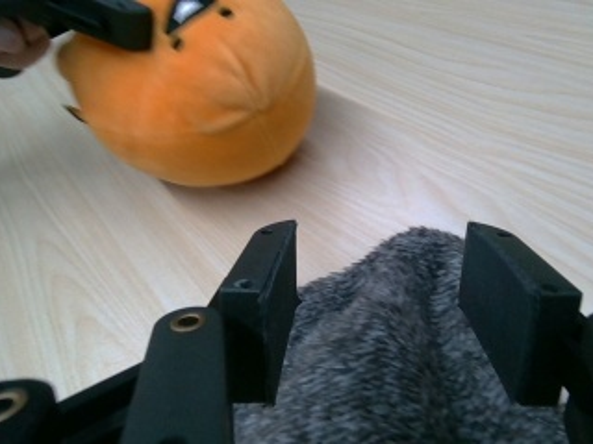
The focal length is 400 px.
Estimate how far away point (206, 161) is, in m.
0.208
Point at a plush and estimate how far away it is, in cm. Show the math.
Location: (195, 106)
Edge pixels: (73, 93), (314, 93)
Apparent size = 314 - 73 = 241 px
True size ~ 12.4 cm
Distance = focal length * true size / apparent size = 400 * 12.4 / 241 = 20.6 cm
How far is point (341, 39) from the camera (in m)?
0.354
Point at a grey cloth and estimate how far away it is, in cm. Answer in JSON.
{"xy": [388, 376], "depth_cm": 11.7}
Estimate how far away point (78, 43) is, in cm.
19.9
